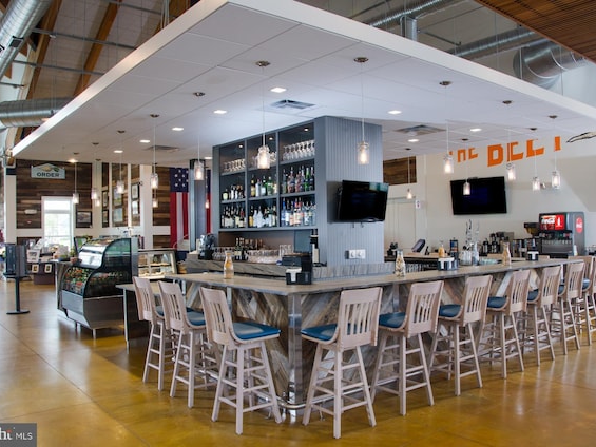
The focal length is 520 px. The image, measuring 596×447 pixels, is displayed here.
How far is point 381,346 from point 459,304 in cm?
159

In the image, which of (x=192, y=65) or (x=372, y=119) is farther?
(x=372, y=119)

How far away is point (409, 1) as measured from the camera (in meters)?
7.03

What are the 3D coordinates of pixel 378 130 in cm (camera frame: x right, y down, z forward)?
(106, -123, 689)

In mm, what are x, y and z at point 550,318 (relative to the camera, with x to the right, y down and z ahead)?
(3126, 1184, 6462)

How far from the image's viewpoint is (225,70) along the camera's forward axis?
4.49 metres

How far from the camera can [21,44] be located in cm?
743

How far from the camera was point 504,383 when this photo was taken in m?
4.85

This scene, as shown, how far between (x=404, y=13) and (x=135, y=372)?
18.2ft

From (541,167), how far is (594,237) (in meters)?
1.73

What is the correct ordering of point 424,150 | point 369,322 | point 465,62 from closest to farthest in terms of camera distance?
point 369,322 < point 465,62 < point 424,150

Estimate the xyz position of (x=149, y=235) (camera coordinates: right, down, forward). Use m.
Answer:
(-4.01, 0.33, 14.14)

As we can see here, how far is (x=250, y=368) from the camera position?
3.99 m

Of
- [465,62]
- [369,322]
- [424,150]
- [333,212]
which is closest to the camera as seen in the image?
[369,322]

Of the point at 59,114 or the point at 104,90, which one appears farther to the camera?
the point at 59,114

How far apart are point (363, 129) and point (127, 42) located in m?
6.54

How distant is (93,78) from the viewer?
11.9 meters

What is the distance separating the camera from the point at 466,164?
1178cm

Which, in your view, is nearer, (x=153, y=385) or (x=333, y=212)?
(x=153, y=385)

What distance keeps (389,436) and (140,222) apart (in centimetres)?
1189

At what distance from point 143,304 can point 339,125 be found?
124 inches

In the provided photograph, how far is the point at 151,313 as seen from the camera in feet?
16.3

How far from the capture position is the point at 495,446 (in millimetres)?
3397
